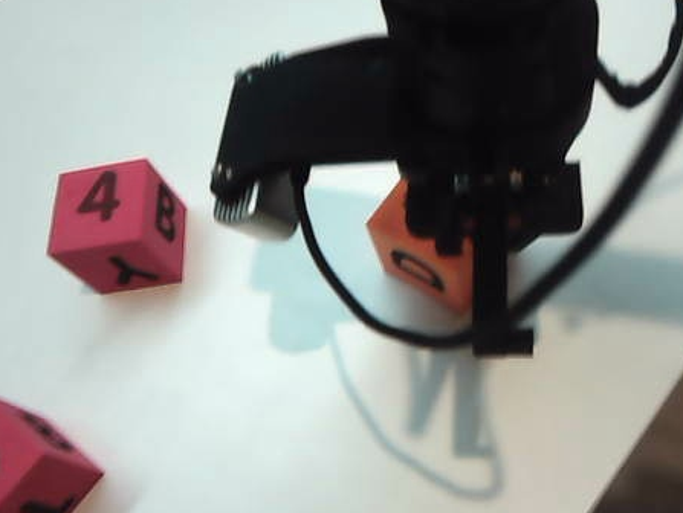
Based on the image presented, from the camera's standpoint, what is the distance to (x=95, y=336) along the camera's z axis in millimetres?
387

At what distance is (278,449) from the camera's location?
0.33 metres

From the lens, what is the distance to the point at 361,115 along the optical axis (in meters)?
0.23

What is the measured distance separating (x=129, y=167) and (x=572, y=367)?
24.7 centimetres

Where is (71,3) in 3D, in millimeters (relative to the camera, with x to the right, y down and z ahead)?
(-198, -186, 528)

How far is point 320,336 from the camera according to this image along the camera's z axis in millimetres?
357

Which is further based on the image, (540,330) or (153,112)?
(153,112)

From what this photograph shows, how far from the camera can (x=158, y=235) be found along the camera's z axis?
37.0 centimetres

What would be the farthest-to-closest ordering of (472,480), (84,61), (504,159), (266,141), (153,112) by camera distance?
(84,61) → (153,112) → (472,480) → (266,141) → (504,159)

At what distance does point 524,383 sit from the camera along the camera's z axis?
321mm

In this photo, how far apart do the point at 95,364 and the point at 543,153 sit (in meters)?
0.27

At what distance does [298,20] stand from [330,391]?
0.853ft

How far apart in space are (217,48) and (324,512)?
311 mm

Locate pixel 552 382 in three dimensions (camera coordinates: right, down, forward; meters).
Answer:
(0.099, 0.059, 0.319)

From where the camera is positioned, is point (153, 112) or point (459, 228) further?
point (153, 112)

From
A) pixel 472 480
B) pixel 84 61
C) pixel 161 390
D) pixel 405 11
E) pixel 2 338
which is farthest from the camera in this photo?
pixel 84 61

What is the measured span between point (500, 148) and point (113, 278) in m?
0.25

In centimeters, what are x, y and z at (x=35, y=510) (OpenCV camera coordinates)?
(-13.8, 11.6, 32.1)

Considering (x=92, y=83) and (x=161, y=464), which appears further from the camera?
(x=92, y=83)

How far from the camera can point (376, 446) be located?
32.3 cm

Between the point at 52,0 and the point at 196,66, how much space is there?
14.9 cm

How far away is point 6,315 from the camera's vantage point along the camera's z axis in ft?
1.34

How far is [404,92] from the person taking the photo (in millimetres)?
213
